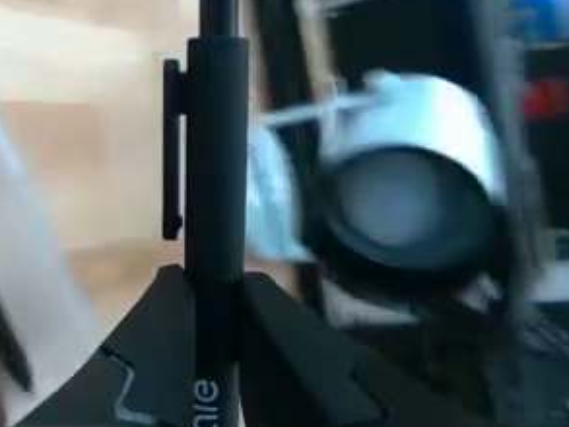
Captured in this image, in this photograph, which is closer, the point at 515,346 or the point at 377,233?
the point at 377,233

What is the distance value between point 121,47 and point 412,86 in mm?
190

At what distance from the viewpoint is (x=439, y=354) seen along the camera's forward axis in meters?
0.51

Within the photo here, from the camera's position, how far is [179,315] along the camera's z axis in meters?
0.09

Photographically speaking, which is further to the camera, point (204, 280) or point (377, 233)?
point (377, 233)

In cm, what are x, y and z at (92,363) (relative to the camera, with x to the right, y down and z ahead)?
(-2.2, 1.7, 6.9)

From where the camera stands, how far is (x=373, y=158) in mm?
388

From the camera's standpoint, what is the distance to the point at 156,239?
1.159 ft

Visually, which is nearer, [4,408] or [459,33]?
[4,408]

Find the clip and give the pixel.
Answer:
(173, 154)

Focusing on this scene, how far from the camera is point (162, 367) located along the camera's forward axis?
0.07 m

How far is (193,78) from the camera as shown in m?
0.10

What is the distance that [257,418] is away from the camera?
0.306 ft

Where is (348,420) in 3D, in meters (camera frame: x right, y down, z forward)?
(0.006, 0.020, 0.064)

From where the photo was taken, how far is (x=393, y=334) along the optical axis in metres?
0.53

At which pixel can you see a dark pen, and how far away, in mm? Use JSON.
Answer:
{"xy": [210, 222], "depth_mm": 100}

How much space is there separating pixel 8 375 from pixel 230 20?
18.5 cm

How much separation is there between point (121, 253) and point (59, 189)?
2.17 inches
